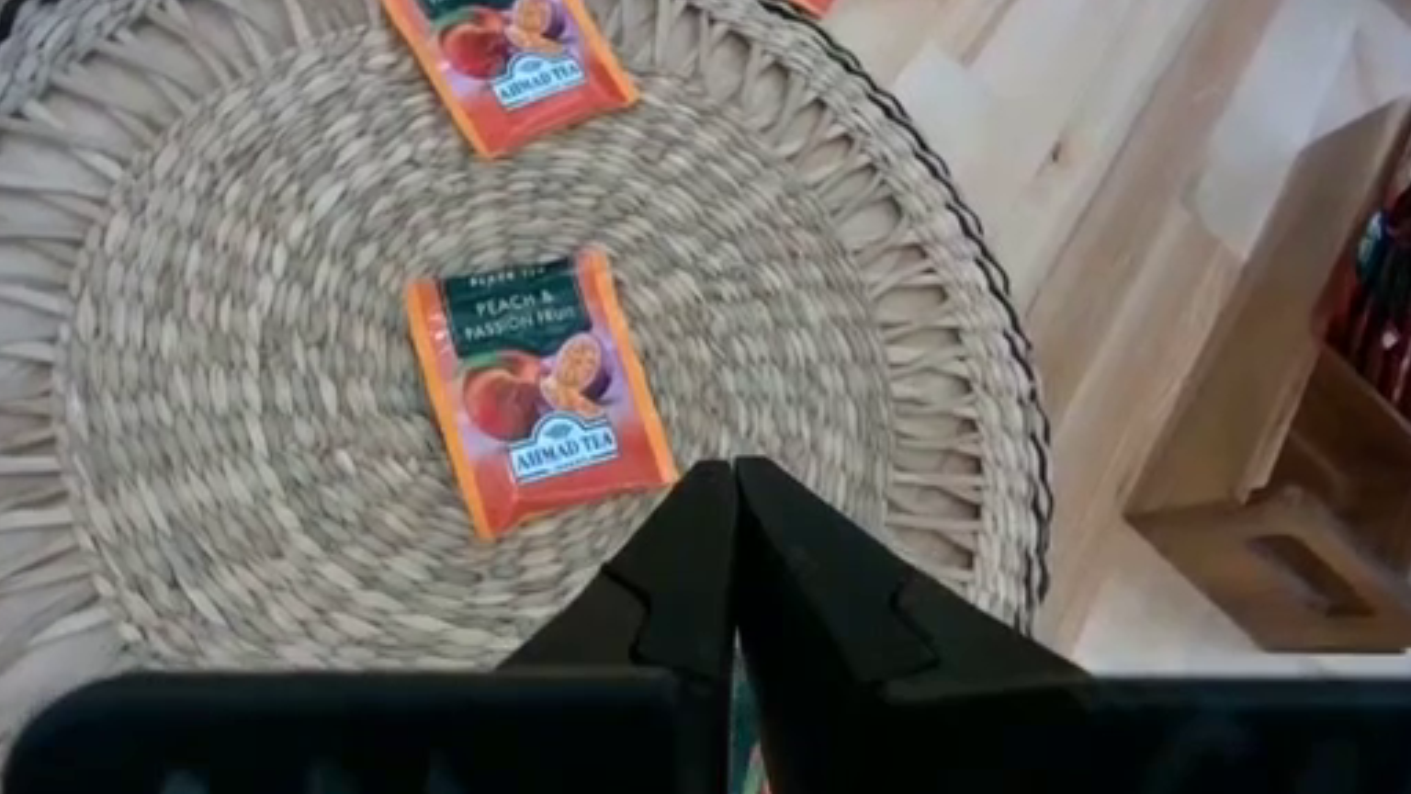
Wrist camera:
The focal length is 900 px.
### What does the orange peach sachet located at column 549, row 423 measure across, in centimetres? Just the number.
6.3

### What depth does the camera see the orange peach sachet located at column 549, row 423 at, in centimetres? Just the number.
25.9

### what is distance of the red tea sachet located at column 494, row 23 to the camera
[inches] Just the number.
11.7

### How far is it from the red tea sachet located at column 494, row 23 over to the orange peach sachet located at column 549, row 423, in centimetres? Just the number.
13.7

